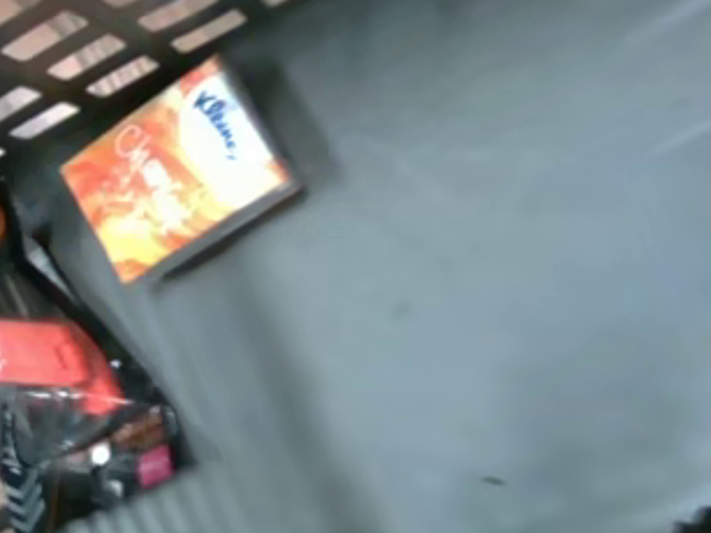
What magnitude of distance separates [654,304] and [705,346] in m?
0.02

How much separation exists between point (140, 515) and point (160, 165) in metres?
0.15

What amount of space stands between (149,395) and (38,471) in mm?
53

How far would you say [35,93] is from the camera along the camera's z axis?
253mm

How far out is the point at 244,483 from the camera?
0.980 feet

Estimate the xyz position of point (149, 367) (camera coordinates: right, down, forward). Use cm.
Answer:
(-8.4, 4.1, 30.2)

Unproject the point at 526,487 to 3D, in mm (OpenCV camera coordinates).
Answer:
(63, 82, 279)

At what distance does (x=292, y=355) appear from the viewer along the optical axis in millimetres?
291

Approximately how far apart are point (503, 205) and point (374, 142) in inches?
2.07

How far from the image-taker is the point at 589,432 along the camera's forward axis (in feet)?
0.90

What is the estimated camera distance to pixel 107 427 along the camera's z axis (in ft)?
0.96

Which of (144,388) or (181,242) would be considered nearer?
(181,242)

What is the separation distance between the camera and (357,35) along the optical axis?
27.7 cm

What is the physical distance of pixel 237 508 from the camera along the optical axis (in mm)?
300

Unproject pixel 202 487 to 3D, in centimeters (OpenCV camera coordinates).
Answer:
(-6.3, 9.0, 30.3)

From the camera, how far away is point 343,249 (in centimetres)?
28.4

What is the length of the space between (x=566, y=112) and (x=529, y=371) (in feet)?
0.31

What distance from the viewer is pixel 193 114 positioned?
10.20 inches

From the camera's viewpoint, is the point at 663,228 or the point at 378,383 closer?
the point at 663,228

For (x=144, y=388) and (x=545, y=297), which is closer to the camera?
(x=545, y=297)

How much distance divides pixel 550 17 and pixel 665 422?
0.487 feet
